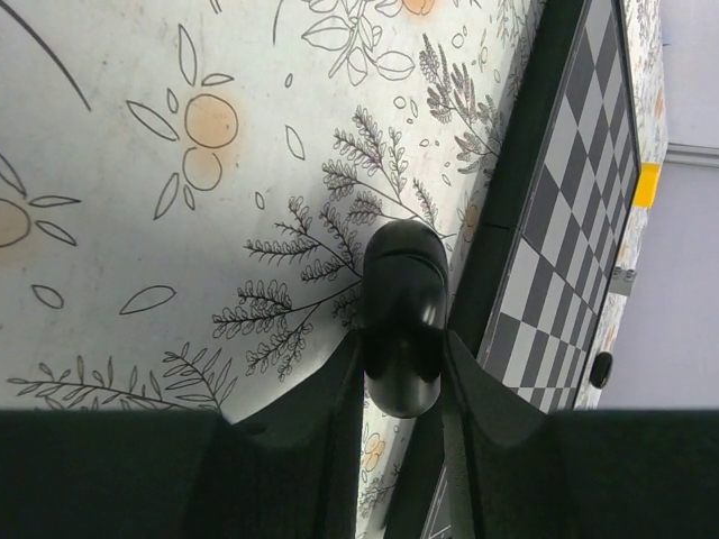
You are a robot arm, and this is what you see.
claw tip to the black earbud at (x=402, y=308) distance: 28 millimetres
